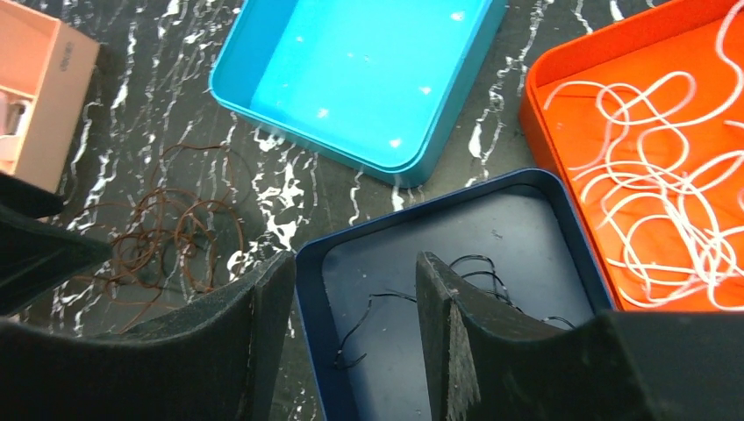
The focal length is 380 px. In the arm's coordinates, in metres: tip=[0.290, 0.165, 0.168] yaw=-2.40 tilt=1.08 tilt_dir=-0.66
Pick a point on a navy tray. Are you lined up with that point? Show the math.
Navy tray: pixel (507, 219)
Where the gripper would land, going straight down: (417, 271)
Offset right in the image ~ 0.067 m
Offset up in the image ~ 0.036 m
Image right, in the arm's axes = (cos(yaw), sin(yaw)) = (cos(-2.40), sin(-2.40)) = (-0.737, -0.675)
Image up, in the arm's axes = (-sin(yaw), cos(yaw)) = (0.675, -0.737)
Move = offset right * image right + offset up * image up = 0.067 * (-0.737, -0.675) + 0.036 * (0.675, -0.737) = (-0.025, -0.072) m
New position = tip + move = (0.290, 0.165) + (-0.025, -0.072) = (0.265, 0.093) m
Length of the move = sqrt((-0.025)**2 + (-0.072)**2) = 0.076 m
Lined up (within 0.02 m)? 0.076 >= 0.02, so no
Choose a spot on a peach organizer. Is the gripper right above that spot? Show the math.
Peach organizer: pixel (50, 52)
Where the gripper would land, going straight down: (417, 271)
Offset right in the image ~ -0.354 m
Offset up in the image ~ 0.219 m
Image right, in the arm's axes = (cos(yaw), sin(yaw)) = (cos(-2.40), sin(-2.40)) = (-0.737, -0.675)
Image up, in the arm's axes = (-sin(yaw), cos(yaw)) = (0.675, -0.737)
Move = offset right * image right + offset up * image up = -0.354 * (-0.737, -0.675) + 0.219 * (0.675, -0.737) = (0.409, 0.078) m
New position = tip + move = (0.290, 0.165) + (0.409, 0.078) = (0.699, 0.243) m
Length of the move = sqrt(0.409**2 + 0.078**2) = 0.416 m
Lined up (within 0.02 m)? 0.416 >= 0.02, so no
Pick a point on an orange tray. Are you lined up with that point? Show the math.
Orange tray: pixel (660, 43)
Where the gripper would land, going straight down: (417, 271)
Offset right in the image ~ 0.177 m
Offset up in the image ~ 0.155 m
Image right, in the arm's axes = (cos(yaw), sin(yaw)) = (cos(-2.40), sin(-2.40)) = (-0.737, -0.675)
Image up, in the arm's axes = (-sin(yaw), cos(yaw)) = (0.675, -0.737)
Move = offset right * image right + offset up * image up = 0.177 * (-0.737, -0.675) + 0.155 * (0.675, -0.737) = (-0.026, -0.234) m
New position = tip + move = (0.290, 0.165) + (-0.026, -0.234) = (0.264, -0.069) m
Length of the move = sqrt((-0.026)**2 + (-0.234)**2) = 0.235 m
Lined up (within 0.02 m)? 0.235 >= 0.02, so no
